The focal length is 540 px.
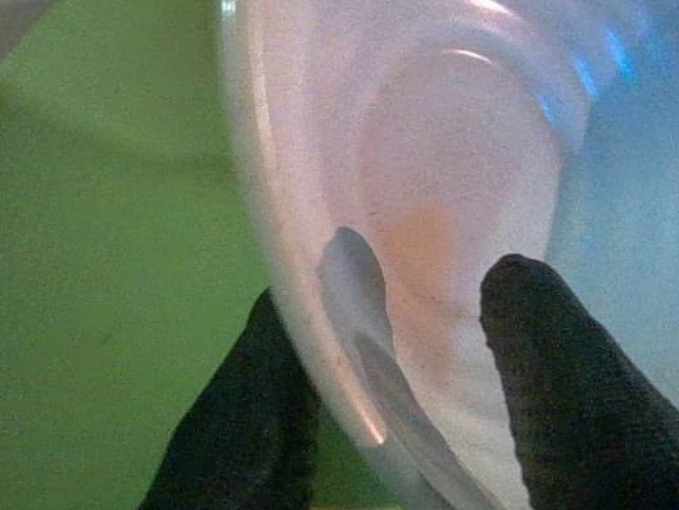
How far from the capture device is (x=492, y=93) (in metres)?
0.14

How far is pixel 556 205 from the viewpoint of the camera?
140 millimetres

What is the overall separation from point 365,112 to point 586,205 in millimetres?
69

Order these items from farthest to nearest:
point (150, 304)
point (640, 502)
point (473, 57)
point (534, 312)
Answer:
point (473, 57), point (150, 304), point (534, 312), point (640, 502)

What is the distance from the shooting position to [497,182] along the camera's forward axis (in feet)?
0.43

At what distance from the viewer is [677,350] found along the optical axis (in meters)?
0.14

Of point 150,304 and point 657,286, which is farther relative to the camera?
point 657,286

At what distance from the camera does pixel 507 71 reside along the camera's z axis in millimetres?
137

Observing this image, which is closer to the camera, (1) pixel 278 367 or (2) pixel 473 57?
(1) pixel 278 367

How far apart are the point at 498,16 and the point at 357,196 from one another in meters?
0.06

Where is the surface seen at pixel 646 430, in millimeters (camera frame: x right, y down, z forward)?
(35, 20, 59)

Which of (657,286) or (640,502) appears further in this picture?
(657,286)

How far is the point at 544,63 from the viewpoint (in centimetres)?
13.8

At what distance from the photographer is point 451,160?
0.13 metres

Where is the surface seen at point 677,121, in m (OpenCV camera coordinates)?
(0.091, -0.036, 0.139)

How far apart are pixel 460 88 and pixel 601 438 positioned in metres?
0.09

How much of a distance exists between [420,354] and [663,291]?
7.7 cm

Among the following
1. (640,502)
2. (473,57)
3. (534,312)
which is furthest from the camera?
(473,57)

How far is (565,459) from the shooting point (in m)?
0.07

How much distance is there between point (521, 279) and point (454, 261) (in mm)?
36

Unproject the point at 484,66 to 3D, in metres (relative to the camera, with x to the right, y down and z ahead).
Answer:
(0.037, -0.048, 0.134)

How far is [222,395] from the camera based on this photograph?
2.65 inches

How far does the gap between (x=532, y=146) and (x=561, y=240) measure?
2.6 cm
